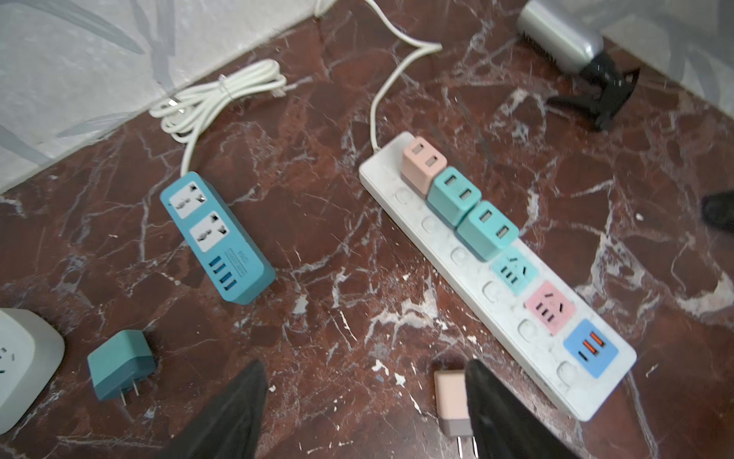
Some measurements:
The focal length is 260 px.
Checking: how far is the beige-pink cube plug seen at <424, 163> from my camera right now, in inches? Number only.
9.6
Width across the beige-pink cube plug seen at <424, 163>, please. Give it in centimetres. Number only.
3.8
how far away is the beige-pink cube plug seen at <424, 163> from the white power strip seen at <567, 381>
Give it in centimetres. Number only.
21.4
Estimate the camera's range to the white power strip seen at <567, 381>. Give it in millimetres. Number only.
218
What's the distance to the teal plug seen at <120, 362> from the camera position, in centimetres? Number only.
24.8
